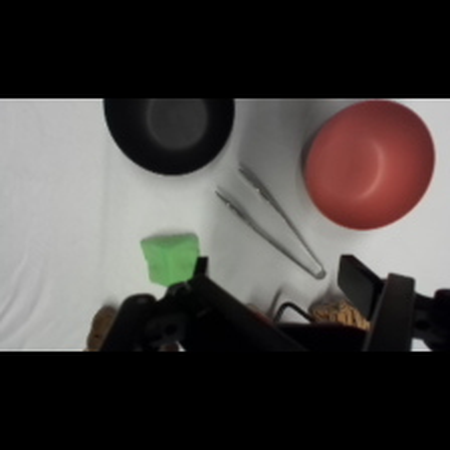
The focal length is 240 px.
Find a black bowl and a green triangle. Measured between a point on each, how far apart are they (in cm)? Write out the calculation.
Black bowl: pixel (169, 131), depth ≈ 38.6 cm
Green triangle: pixel (169, 258), depth ≈ 38.8 cm
Offset in the image plane ≈ 20.2 cm
Depth offset = 38.8 − 38.6 = 0.2 cm
Straight-line distance = √(offset in the image plane² + depth offset²) = √(20.2² + 0.2²) = 20.2 cm
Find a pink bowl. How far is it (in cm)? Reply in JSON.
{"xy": [370, 163], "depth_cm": 38.4}
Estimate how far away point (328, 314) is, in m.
0.42
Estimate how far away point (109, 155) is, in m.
0.40
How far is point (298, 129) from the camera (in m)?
0.38
